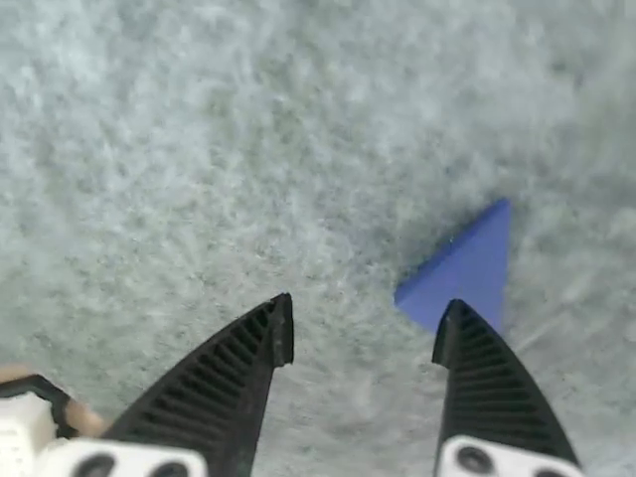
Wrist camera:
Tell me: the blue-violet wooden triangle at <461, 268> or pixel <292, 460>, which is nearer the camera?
The blue-violet wooden triangle at <461, 268>.
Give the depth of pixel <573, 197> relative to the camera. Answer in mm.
134 mm.
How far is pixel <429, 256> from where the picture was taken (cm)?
15 cm.
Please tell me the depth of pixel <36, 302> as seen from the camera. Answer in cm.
16 cm.
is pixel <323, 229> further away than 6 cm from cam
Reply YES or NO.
YES.
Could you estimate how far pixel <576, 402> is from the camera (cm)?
17 cm.
